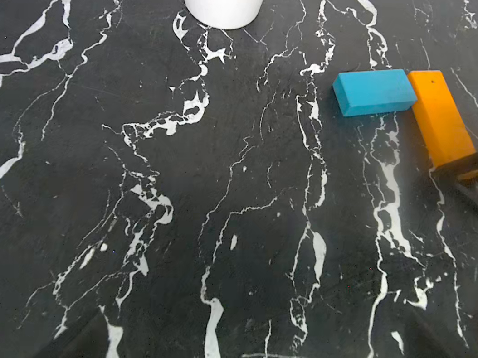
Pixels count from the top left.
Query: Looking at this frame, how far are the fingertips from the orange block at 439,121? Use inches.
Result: roughly 8.4 inches
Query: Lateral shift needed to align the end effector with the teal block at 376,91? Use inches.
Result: right 3.6 inches
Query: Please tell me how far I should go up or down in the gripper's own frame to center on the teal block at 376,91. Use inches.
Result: up 0.8 inches
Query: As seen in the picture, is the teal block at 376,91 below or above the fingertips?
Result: above
